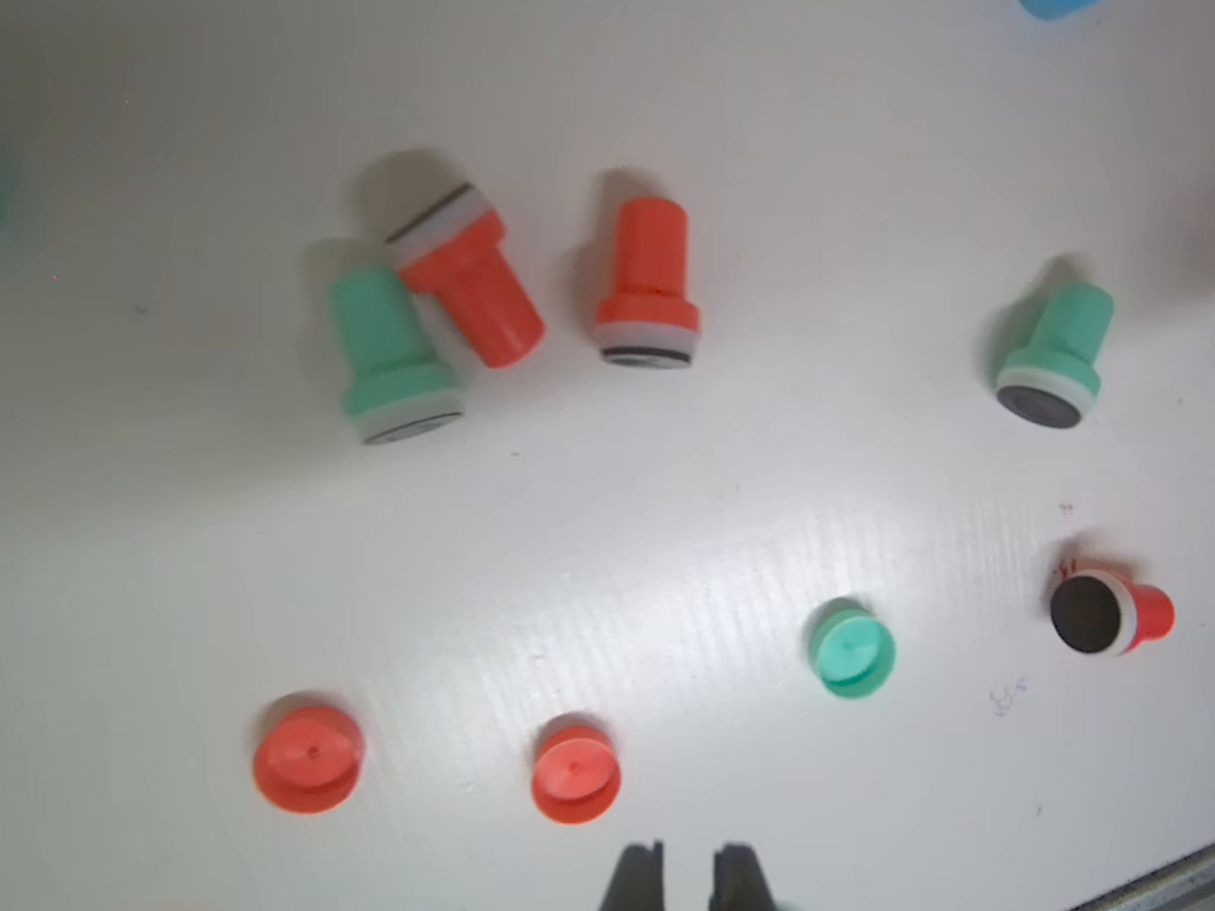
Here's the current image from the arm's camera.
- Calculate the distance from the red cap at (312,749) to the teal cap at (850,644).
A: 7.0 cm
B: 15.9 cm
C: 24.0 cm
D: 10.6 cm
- B
